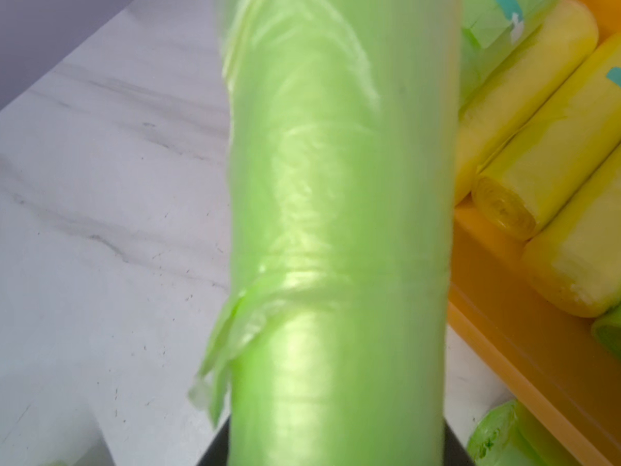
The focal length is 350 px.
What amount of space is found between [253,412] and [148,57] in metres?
0.40

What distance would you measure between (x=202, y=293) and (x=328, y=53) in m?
0.24

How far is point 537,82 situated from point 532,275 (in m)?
0.11

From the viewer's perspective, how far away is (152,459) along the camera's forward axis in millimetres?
243

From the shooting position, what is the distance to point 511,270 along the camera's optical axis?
0.22 meters

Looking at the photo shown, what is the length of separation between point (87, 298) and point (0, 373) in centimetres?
8.3

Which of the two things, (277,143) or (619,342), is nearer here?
(277,143)

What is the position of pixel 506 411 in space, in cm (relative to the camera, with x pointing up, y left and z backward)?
(-8.4, -10.0, -17.5)

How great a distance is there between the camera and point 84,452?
0.841ft

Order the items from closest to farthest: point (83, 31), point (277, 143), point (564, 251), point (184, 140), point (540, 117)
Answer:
point (277, 143)
point (564, 251)
point (540, 117)
point (184, 140)
point (83, 31)

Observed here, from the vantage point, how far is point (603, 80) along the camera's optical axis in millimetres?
187

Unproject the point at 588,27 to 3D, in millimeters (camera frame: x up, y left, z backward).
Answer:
(117, -170, -197)

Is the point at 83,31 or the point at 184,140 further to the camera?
the point at 83,31

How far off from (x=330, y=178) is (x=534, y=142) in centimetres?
18.6

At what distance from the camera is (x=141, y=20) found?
0.39 meters

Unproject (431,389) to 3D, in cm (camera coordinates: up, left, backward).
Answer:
(-2.8, -2.4, -6.7)

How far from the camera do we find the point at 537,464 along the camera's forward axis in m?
0.15

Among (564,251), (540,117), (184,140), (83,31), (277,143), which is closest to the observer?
(277,143)

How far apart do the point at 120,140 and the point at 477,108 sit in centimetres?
31.5

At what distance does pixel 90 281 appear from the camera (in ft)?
0.98

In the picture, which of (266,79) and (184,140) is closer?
(266,79)

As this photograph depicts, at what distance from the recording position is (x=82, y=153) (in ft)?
1.14

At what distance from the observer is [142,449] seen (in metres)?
0.25
